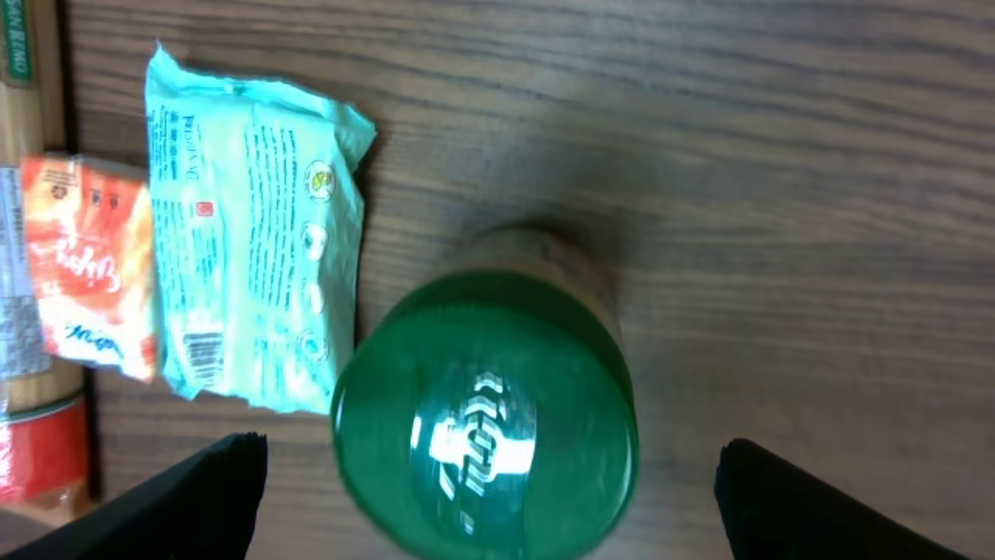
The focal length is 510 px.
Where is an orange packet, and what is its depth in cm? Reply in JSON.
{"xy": [87, 207], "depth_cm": 17.0}
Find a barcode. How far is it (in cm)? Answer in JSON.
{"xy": [202, 343], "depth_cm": 18.2}
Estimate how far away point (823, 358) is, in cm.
17.0
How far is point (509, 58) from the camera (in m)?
0.161
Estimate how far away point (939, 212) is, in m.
0.153
